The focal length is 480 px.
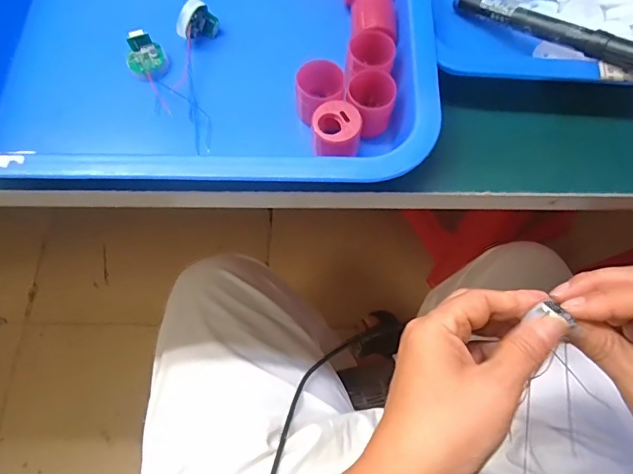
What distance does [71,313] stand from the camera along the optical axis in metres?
1.05

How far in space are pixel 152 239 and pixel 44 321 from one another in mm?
287

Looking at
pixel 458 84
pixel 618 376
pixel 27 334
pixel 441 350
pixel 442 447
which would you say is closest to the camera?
pixel 442 447

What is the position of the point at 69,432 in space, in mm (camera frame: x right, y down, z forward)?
(-514, 408, 986)

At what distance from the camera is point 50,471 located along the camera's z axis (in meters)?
0.96

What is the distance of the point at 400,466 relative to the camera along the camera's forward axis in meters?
0.22

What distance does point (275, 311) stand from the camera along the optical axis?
544 mm

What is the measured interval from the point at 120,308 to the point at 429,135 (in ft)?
3.18

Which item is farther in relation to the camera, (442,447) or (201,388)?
(201,388)

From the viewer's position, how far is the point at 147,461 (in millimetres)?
480

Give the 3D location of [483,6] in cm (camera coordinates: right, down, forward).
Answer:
(11.3, -15.5, 32.2)

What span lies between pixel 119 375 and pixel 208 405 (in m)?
0.67

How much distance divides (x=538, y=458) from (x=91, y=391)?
35.82 inches

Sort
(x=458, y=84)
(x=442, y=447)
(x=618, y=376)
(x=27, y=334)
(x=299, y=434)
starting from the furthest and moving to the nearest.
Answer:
1. (x=27, y=334)
2. (x=299, y=434)
3. (x=458, y=84)
4. (x=618, y=376)
5. (x=442, y=447)

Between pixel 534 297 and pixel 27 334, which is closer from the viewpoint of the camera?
pixel 534 297

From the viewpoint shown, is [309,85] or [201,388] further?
[201,388]

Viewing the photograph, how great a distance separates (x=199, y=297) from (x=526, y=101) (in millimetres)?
382

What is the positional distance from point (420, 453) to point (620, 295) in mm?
140

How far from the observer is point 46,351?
101.8cm

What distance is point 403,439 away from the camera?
223 mm

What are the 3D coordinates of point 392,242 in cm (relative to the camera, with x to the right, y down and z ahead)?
(16.6, 1.3, 103.2)

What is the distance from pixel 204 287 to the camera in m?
0.54

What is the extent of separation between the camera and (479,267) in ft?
1.98
